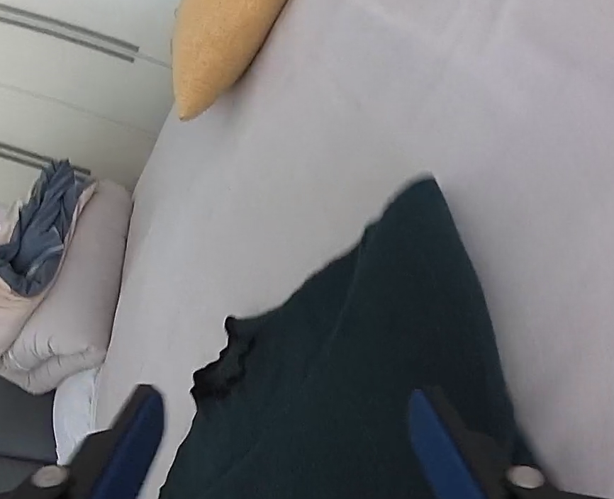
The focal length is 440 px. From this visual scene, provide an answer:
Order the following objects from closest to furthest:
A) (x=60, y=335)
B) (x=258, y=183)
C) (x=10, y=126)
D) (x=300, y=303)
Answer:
(x=300, y=303), (x=258, y=183), (x=60, y=335), (x=10, y=126)

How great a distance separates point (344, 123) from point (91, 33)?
2.071 metres

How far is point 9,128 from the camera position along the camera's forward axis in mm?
2009

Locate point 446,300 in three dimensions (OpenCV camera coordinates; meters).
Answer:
(0.057, 0.020, 0.172)

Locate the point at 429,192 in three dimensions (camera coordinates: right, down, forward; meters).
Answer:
(0.057, -0.027, 0.199)

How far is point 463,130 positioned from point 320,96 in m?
0.197

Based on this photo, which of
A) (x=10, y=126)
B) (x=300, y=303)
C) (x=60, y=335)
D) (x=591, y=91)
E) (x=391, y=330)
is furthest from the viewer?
(x=10, y=126)

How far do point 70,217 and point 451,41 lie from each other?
1324 millimetres

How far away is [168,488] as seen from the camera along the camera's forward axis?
16.14 inches

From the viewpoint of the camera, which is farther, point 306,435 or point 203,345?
point 203,345

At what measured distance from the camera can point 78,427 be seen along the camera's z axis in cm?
114.1

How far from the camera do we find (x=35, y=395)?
4.854 ft

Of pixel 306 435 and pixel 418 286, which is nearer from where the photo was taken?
pixel 418 286

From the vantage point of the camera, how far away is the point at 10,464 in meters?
1.229

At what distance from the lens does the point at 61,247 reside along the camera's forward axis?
3.794ft

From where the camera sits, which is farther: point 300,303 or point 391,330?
point 300,303

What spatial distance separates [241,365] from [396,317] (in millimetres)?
180

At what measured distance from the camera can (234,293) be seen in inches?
16.41

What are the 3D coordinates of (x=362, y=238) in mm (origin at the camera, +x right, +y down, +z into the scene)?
(31, -6, 245)

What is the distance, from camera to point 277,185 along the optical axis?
1.309 feet

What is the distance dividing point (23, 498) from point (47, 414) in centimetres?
179.9

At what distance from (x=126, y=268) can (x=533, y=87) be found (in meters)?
1.264

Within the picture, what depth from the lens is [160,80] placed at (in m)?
2.060
